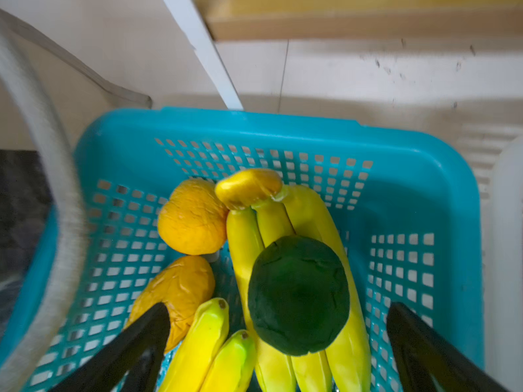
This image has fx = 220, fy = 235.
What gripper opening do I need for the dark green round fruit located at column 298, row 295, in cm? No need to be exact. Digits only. 6
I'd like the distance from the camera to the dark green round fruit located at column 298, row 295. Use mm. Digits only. 129
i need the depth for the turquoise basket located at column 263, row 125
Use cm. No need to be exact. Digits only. 14
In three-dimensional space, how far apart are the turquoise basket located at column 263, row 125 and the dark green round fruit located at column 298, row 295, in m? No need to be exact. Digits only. 0.10
